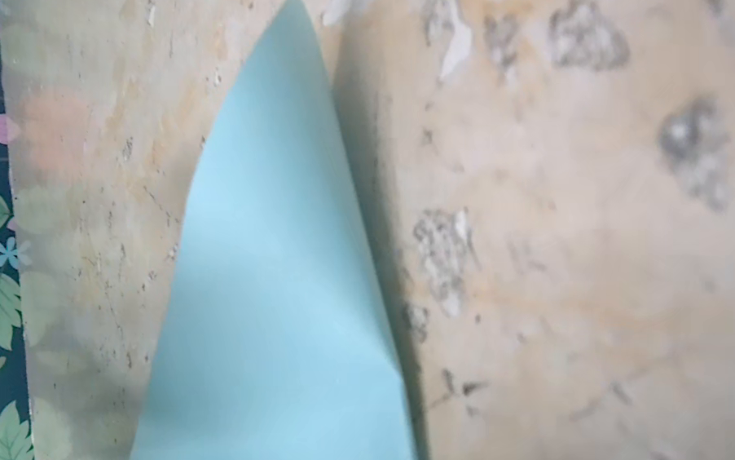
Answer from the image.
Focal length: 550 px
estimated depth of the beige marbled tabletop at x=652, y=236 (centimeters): 6.0
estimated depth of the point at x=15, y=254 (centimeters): 60.9
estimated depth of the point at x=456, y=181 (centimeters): 8.0
